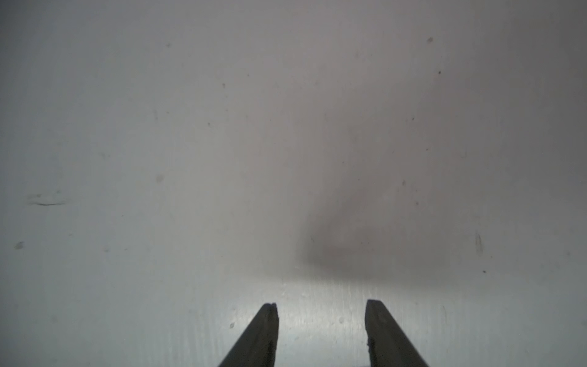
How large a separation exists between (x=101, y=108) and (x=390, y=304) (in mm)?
220

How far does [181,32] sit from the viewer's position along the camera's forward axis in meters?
0.138

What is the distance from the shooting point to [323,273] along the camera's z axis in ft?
0.396

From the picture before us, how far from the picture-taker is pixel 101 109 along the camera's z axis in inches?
6.01

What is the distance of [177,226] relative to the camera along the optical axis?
14.2cm

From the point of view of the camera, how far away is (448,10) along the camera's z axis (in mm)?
105

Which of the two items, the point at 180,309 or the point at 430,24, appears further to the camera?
the point at 180,309

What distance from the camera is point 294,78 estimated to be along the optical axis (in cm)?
12.3

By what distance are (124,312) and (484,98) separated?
259mm

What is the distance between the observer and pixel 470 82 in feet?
0.338

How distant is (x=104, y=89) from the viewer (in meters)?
0.152

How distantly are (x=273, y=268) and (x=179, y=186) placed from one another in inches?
3.10

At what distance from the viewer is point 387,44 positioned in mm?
112

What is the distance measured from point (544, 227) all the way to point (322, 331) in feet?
0.435

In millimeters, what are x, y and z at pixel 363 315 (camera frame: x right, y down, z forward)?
(42, 73, 116)

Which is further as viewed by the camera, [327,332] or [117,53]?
[117,53]

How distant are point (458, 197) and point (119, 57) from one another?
22.4cm

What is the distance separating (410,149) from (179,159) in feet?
0.464

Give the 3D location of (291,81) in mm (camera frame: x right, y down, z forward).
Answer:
(0, -55, 123)

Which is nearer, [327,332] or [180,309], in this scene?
[327,332]

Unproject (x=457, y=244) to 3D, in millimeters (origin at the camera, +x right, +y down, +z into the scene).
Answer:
(90, 31, 105)
